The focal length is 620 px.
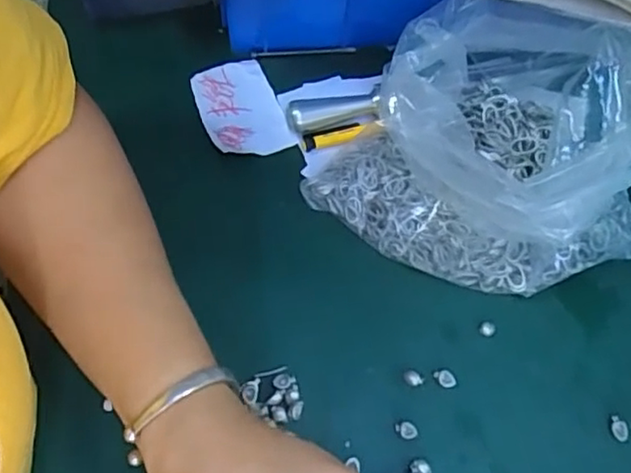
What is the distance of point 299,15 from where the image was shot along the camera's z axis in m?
0.409

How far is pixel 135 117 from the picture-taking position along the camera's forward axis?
39.3 cm

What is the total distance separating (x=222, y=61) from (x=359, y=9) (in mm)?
100

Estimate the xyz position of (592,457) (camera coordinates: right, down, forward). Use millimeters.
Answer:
(139, 110, 339)

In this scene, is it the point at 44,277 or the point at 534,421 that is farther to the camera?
the point at 534,421

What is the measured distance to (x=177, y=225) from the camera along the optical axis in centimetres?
36.6

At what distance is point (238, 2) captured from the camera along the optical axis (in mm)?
396

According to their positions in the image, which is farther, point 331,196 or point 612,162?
point 331,196

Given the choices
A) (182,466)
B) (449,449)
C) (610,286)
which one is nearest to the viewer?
(182,466)

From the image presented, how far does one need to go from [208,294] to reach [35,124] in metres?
0.140

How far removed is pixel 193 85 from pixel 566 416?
29.8 cm

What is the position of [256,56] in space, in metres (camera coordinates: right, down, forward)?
(-0.042, -0.128, 0.422)

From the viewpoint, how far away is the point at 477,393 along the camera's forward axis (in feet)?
1.138

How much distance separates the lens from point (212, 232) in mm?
369

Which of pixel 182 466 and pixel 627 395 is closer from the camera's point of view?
pixel 182 466

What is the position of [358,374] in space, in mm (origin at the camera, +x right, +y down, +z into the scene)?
(22, 73, 346)

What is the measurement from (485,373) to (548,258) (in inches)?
2.90

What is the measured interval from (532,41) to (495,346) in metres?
0.182

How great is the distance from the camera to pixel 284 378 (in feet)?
1.102

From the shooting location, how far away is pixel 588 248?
0.368 metres

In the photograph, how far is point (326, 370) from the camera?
0.344 meters

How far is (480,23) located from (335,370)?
0.223 m

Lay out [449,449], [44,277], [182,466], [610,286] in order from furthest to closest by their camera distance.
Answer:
1. [610,286]
2. [449,449]
3. [44,277]
4. [182,466]
